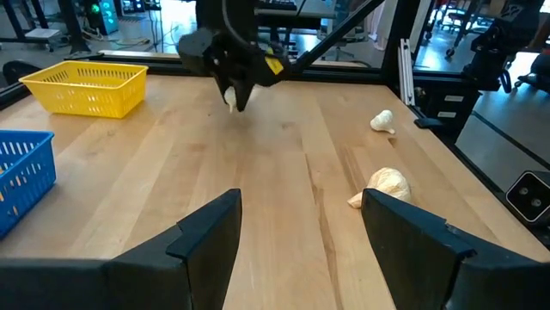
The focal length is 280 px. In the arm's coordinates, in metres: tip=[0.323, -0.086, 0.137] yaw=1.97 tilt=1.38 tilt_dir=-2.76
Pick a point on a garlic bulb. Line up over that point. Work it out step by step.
Garlic bulb: at (381, 123)
Going straight down, the gripper lands: below the picture
Gap right in the picture ≈ 0.171 m
Gap up in the picture ≈ 0.340 m
Picture right, in the arm's axes = (cos(yaw), sin(yaw)) = (cos(1.97), sin(1.97)) = (-0.389, 0.921)
Picture up, in the arm's axes = (-sin(yaw), cos(yaw)) = (-0.921, -0.389)
Move = gap right × picture right + gap up × picture up = 0.171 × (-0.389, 0.921) + 0.340 × (-0.921, -0.389) = (-0.380, 0.025) m
Target = tip + move = (0.323, -0.086) + (-0.380, 0.025) = (-0.057, -0.061) m
Length of the move = √((-0.380)² + 0.025²) = 0.381 m
Lined up before the move (within 0.02 m)? 0.381 ≥ 0.02, so no
